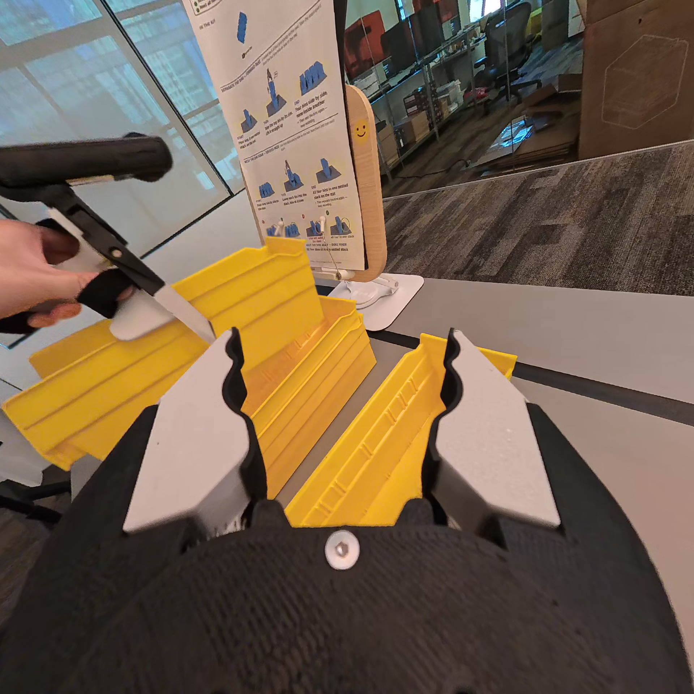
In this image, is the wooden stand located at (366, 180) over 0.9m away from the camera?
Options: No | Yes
No

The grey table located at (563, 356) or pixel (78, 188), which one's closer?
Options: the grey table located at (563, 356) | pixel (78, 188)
the grey table located at (563, 356)

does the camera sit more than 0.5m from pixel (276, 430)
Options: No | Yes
No

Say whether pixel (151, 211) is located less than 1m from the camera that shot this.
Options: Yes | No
No

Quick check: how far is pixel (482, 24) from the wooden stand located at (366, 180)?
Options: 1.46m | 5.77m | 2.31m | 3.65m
5.77m

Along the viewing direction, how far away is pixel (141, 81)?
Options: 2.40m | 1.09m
2.40m

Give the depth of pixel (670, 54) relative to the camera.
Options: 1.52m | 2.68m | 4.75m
1.52m

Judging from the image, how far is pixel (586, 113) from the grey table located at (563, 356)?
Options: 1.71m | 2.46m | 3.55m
2.46m

